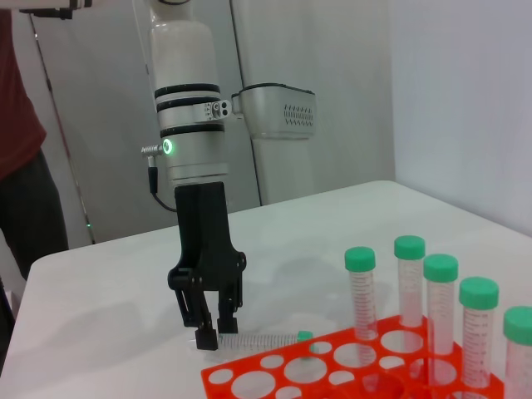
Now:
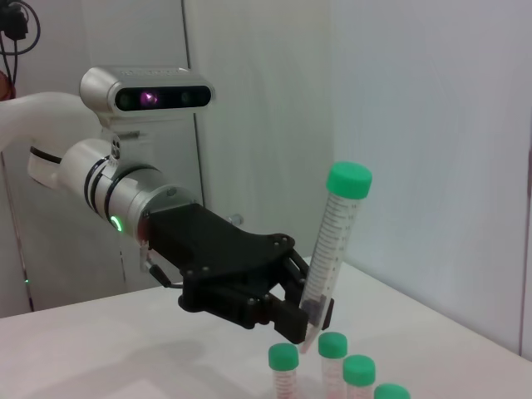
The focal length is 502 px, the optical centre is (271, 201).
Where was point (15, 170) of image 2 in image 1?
[68, 119]
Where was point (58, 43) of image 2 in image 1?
out of view
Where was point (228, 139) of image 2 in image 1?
[273, 74]
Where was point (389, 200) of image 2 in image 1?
[452, 117]
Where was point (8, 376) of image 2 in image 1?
[88, 300]
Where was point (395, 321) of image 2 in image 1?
[461, 238]
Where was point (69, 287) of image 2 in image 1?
[129, 229]
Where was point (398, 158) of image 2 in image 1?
[462, 69]
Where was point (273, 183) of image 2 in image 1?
[321, 115]
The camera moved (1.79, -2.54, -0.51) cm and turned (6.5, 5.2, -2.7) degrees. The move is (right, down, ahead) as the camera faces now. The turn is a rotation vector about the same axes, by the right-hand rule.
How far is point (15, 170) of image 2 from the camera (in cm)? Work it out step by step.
Same point in image 1: (68, 119)
Lens distortion: small
Without the rotation = (68, 119) rotated by (-6.5, -5.2, 2.7) degrees = (19, 164)
Parallax in y = 164 - 170 = -6 px, too small to triangulate
Estimated depth ≈ 218.3 cm
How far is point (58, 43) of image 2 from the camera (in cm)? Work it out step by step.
Same point in image 1: out of view, so can't triangulate
Estimated depth ≈ 211.0 cm
